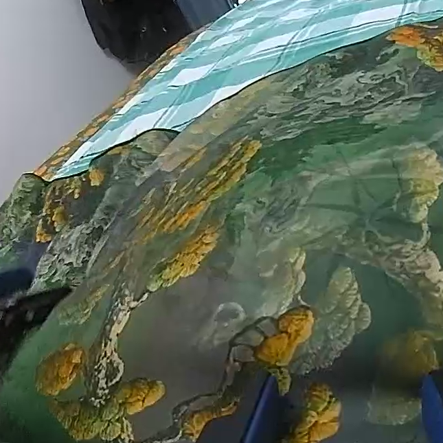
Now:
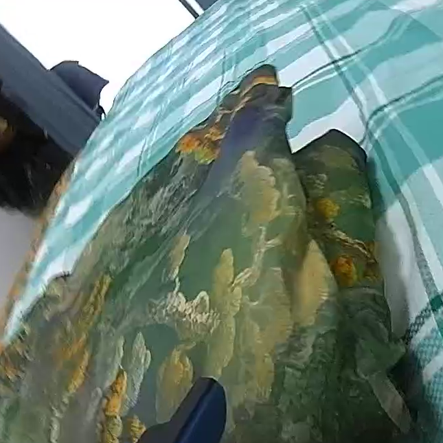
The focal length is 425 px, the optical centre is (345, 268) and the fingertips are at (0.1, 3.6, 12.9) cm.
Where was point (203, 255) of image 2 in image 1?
out of view
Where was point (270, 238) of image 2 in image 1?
out of view
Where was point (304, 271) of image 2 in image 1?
out of view
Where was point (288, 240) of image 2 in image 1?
out of view
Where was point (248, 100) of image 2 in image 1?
out of view
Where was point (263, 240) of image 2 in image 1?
out of view
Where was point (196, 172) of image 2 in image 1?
[420, 72]
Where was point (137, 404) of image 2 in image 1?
[330, 371]
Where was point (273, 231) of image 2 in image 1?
out of view
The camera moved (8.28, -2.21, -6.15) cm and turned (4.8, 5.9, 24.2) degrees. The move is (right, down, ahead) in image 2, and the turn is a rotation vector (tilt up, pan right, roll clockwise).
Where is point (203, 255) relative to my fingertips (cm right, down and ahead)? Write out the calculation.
Match in image 1: out of view, so can't triangulate
Depth: about 18.5 cm
Right of the camera: about -6.4 cm
Down from the camera: about -0.6 cm
From the fingertips = (right, down, depth) - fingertips = (-6.4, -0.6, 18.5) - (0.1, 3.6, 12.9) = (-6.5, -4.2, 5.6) cm
Is that point where the fingertips would close? no
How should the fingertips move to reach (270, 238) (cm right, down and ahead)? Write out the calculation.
Match in image 1: out of view, so can't triangulate
Depth: about 17.2 cm
Right of the camera = (x - centre x) * depth / focal length = (270 - 345) * 17.2 / 425 = -3.0 cm
Down from the camera = (y - centre y) * depth / focal length = (238 - 268) * 17.2 / 425 = -1.2 cm
From the fingertips = (right, down, depth) - fingertips = (-3.0, -1.2, 17.2) - (0.1, 3.6, 12.9) = (-3.1, -4.8, 4.3) cm
Is that point where the fingertips would close? no
